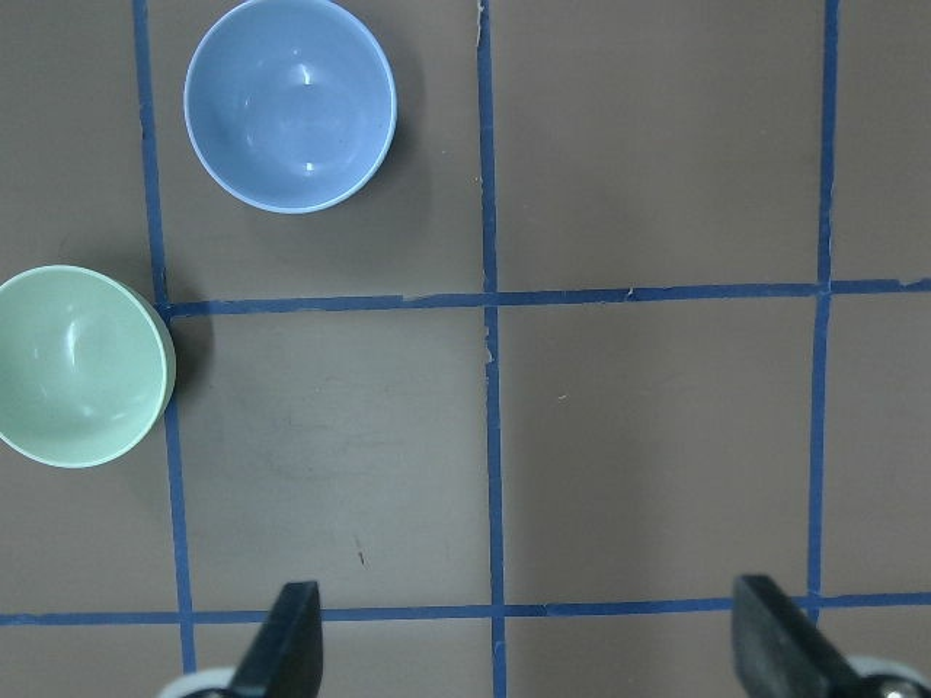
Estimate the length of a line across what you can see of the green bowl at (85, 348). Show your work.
True size ≈ 13.1 cm
Edges: (88, 269), (88, 466)
Size in pixels = 466 - 269 = 197 px
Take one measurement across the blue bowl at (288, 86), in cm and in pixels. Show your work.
True size ≈ 13.4 cm
Edges: (184, 106), (396, 106)
Size in pixels = 396 - 184 = 212 px
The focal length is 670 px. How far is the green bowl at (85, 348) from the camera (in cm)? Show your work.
Distance = focal length * true size / size in pixels = 670 * 13.1 / 197 = 44.6 cm
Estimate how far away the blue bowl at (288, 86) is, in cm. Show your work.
Distance = focal length * true size / size in pixels = 670 * 13.4 / 212 = 42.3 cm
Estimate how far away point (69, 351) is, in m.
0.484
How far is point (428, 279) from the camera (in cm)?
48.8
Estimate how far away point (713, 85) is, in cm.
46.9
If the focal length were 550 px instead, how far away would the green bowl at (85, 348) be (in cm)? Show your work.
Distance = focal length * true size / size in pixels = 550 * 13.1 / 197 = 36.6 cm
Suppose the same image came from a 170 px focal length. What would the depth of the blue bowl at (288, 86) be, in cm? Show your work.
Distance = focal length * true size / size in pixels = 170 * 13.4 / 212 = 10.7 cm
